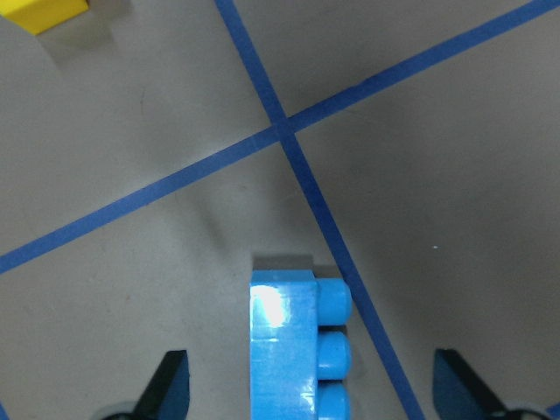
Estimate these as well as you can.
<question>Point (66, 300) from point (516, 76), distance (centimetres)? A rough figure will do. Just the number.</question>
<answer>31</answer>
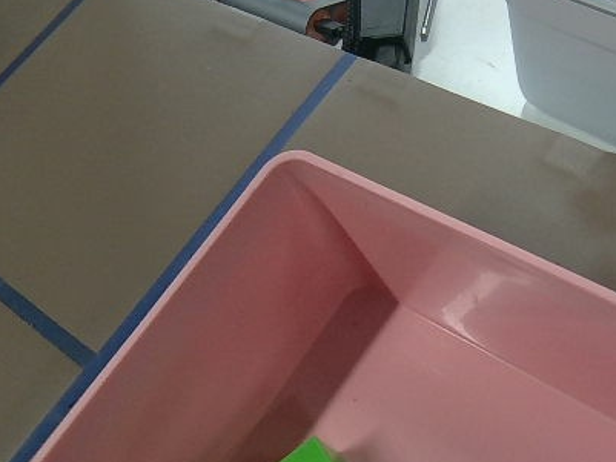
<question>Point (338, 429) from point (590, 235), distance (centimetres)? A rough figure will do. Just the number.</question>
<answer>15</answer>
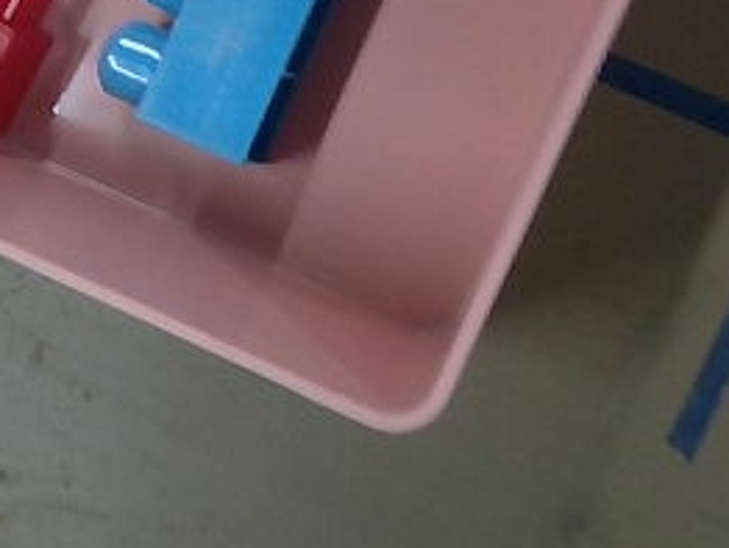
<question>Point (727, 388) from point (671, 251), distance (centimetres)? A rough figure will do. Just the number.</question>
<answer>5</answer>
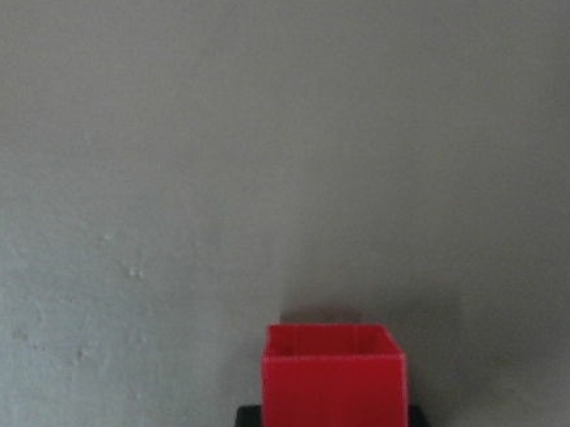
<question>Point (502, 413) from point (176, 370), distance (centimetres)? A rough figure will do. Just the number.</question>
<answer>9</answer>
